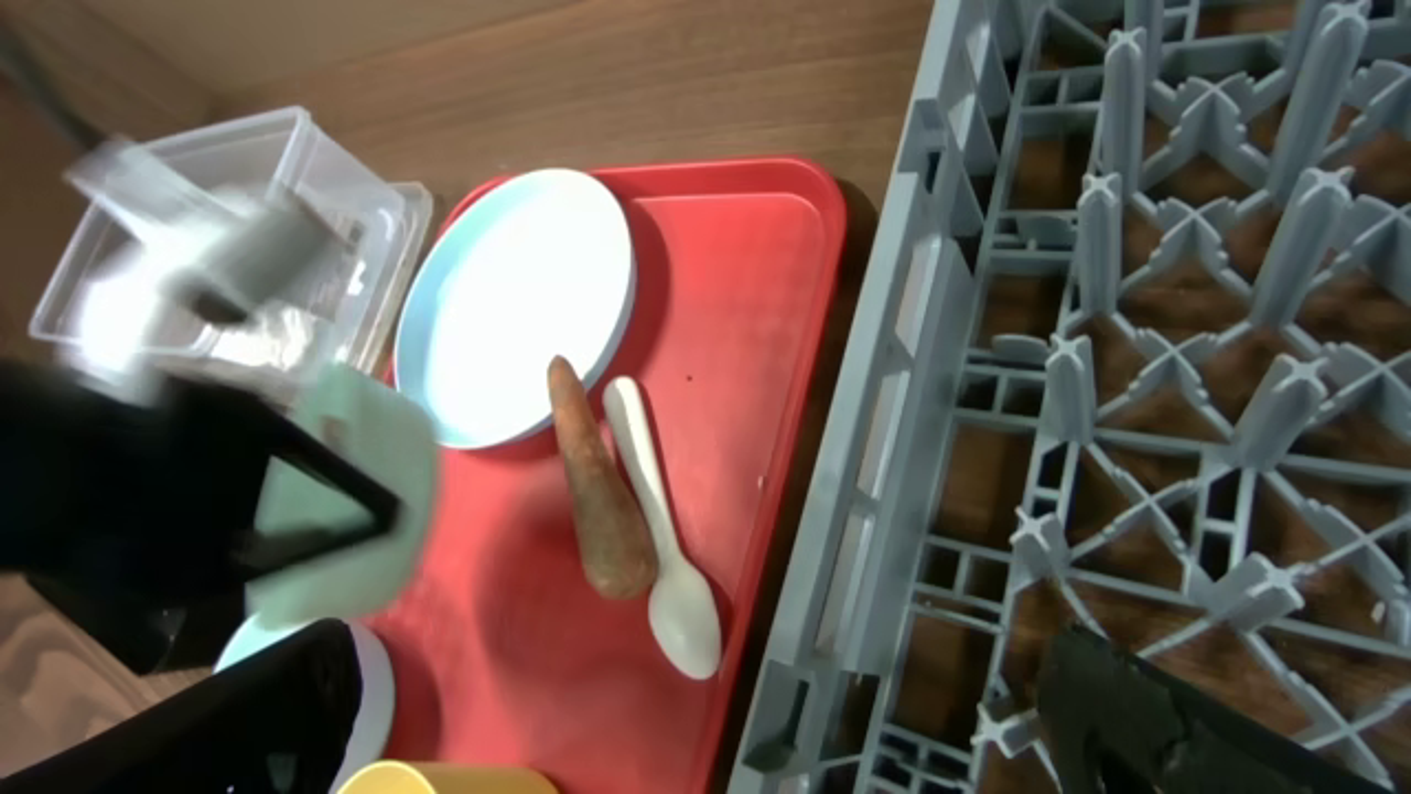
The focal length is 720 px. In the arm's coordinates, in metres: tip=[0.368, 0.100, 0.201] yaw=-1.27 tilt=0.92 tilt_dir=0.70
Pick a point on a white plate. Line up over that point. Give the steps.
White plate: at (525, 279)
Spot straight below the gripper: (948, 680)
Error right in the image ≈ -0.232 m
Error up in the image ≈ 0.235 m
Image right, in the arm's axes = (cos(yaw), sin(yaw)) = (cos(-1.27), sin(-1.27)) = (0.296, -0.955)
Image up, in the arm's axes = (-sin(yaw), cos(yaw)) = (0.955, 0.296)
Move = error right * image right + error up * image up = -0.232 * (0.296, -0.955) + 0.235 * (0.955, 0.296) = (0.156, 0.291) m
Goal = tip + move = (0.368, 0.100) + (0.156, 0.291) = (0.524, 0.391) m
Distance to move = sqrt(0.156^2 + 0.291^2) = 0.330 m
Lined up before the move (within 0.02 m)? 0.330 >= 0.02, so no
